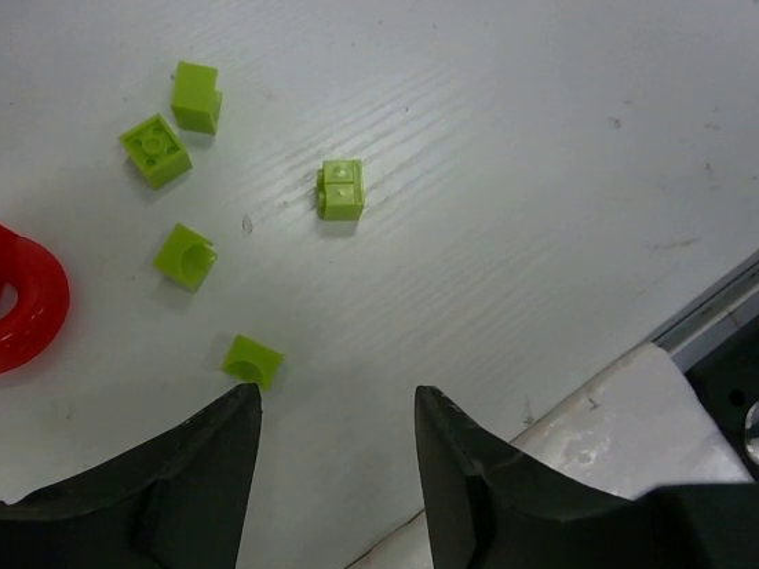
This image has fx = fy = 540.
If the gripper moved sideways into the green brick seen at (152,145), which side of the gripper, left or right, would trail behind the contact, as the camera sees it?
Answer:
right
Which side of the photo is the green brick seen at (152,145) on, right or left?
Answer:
left
